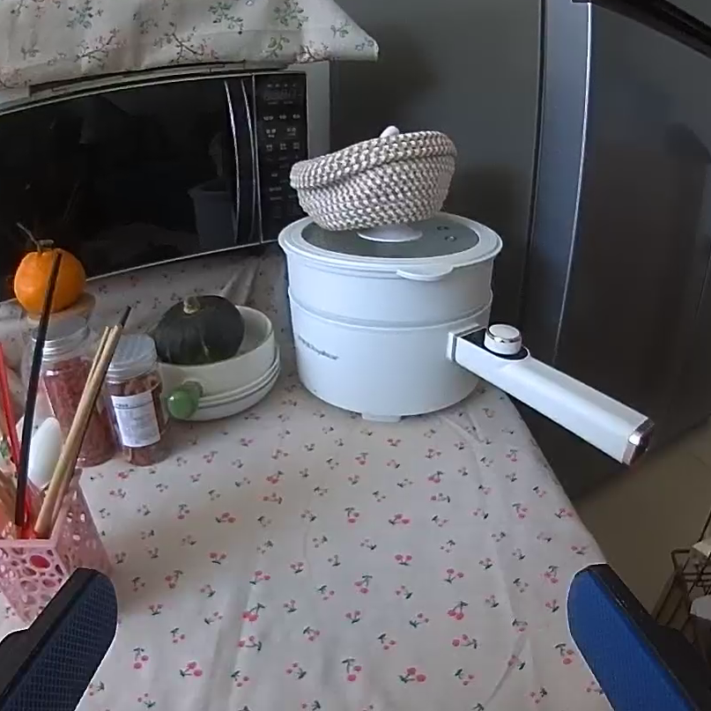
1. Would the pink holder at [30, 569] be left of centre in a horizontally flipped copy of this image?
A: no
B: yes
A
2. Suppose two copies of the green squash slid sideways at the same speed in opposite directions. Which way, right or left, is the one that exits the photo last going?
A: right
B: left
A
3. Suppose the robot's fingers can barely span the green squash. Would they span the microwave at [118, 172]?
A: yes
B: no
B
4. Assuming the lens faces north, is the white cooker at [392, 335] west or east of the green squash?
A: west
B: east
B
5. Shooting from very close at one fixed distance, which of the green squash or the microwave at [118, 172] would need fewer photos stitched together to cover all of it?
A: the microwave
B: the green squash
B
